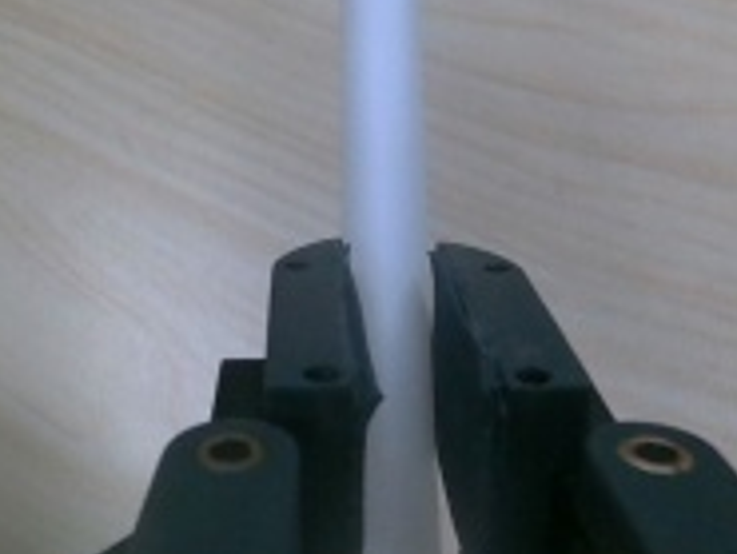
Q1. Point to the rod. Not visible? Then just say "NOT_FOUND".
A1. column 380, row 85

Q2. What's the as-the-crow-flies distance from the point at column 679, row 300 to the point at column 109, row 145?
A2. 13.9cm.

